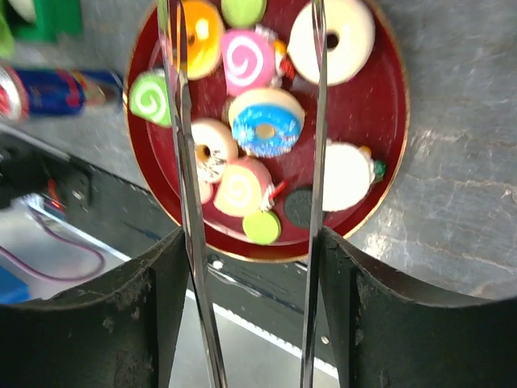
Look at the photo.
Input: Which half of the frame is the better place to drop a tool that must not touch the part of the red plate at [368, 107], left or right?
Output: left
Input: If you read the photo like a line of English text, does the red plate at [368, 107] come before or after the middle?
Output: after
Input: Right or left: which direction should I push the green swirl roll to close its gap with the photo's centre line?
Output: right
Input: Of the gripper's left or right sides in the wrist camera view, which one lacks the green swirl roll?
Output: right
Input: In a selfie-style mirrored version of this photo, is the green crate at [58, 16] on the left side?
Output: no
